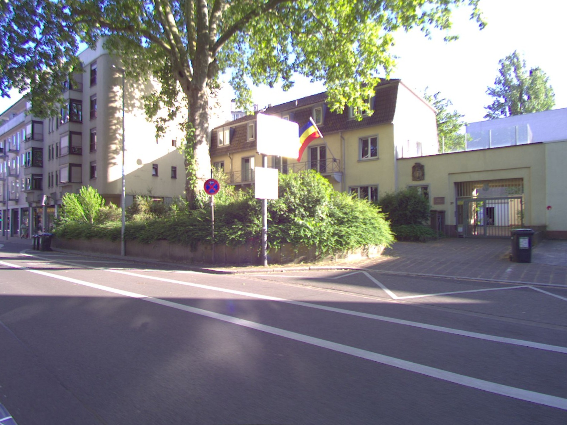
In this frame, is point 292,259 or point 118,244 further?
point 118,244

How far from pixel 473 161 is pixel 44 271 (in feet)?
73.2

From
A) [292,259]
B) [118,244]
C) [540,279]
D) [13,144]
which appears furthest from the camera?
[13,144]

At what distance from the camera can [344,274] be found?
11.7 m

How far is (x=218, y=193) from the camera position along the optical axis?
12515mm

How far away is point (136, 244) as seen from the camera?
1549 cm

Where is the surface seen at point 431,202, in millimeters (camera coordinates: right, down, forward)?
(9030, -622, 22402)

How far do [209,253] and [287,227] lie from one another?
388 cm

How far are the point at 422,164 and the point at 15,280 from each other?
21.6m

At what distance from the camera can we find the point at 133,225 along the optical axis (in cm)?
1869

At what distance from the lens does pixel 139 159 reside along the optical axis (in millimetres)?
27968

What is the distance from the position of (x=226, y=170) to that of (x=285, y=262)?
862 inches

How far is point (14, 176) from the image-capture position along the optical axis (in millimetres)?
40431

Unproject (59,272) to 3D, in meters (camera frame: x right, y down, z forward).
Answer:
(-8.60, 2.26, 12.99)

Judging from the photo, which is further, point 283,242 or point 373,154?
point 373,154

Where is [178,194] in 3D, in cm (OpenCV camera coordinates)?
(-936, -151, 3099)

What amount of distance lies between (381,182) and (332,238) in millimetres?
12411

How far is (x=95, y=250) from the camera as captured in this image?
18.1 meters

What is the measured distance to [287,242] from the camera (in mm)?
12270

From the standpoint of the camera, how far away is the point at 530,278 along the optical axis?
9803 mm

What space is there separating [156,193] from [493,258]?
959 inches

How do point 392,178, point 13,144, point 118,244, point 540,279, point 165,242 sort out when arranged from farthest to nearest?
point 13,144
point 392,178
point 118,244
point 165,242
point 540,279

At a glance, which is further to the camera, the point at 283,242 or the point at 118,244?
the point at 118,244
